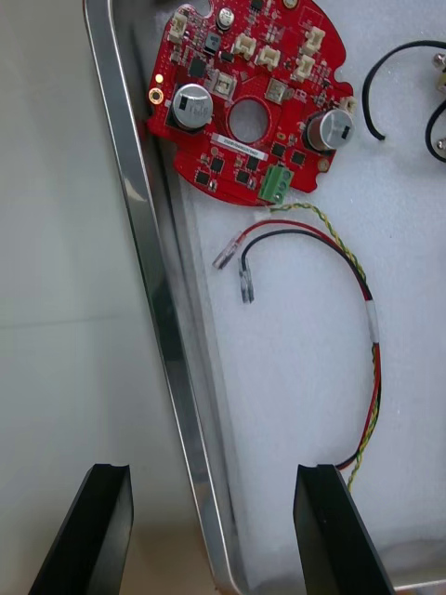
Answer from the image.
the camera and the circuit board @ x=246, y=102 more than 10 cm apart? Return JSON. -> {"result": true}
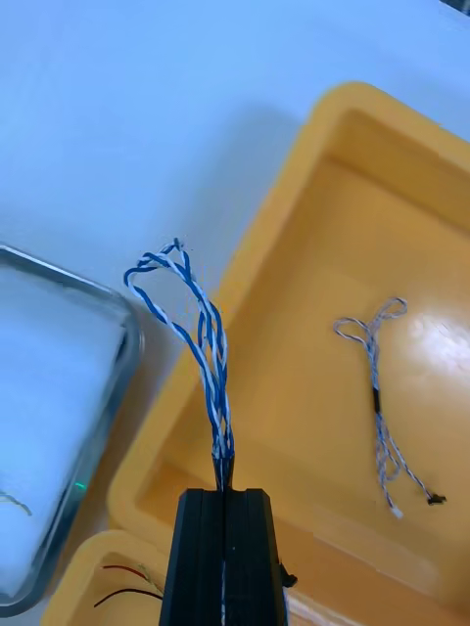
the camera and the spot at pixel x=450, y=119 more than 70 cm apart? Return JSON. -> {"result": false}
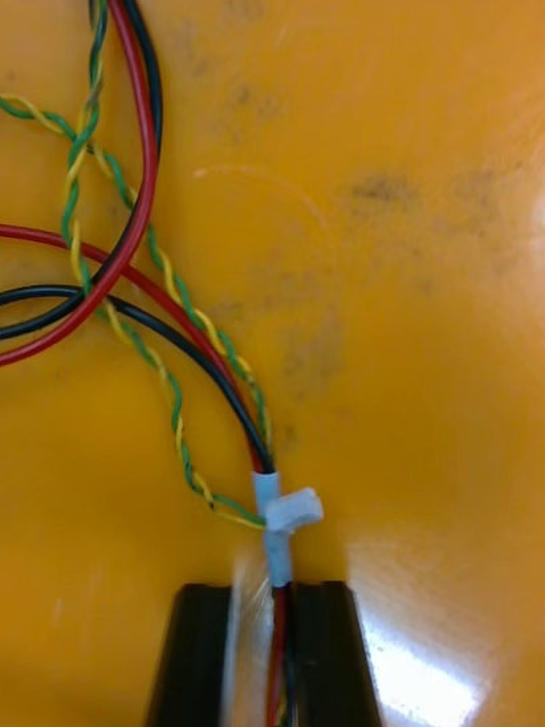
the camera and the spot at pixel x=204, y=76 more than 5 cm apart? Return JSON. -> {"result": true}
